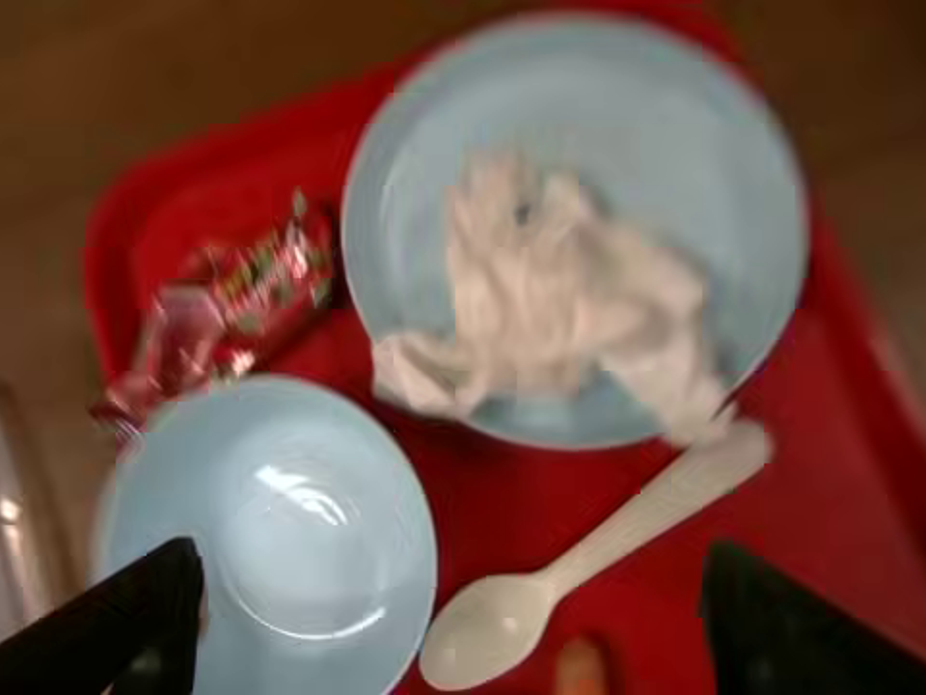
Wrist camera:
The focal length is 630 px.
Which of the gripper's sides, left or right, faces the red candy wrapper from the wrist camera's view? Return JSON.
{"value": "left"}
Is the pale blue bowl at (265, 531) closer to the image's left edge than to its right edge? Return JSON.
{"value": "yes"}
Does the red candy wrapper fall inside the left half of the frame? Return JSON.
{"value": "yes"}
